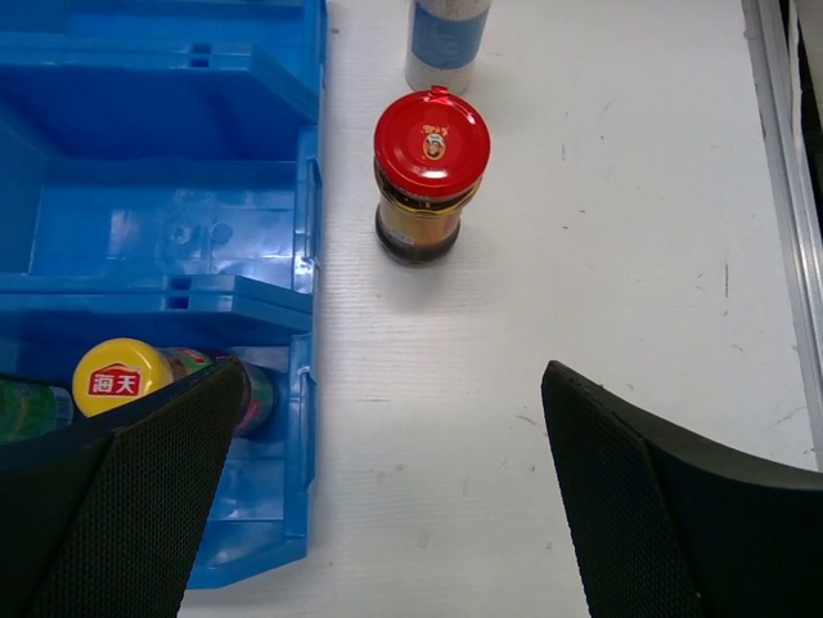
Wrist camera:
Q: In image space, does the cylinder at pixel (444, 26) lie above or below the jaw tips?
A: above
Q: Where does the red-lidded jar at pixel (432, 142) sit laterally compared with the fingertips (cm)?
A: right 1.7 centimetres
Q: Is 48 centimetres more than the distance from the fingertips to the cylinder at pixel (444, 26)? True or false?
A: true
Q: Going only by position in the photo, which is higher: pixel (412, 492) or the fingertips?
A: the fingertips
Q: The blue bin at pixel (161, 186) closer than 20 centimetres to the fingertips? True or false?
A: false
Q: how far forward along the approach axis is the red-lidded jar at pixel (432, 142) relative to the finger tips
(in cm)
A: about 17.1 centimetres
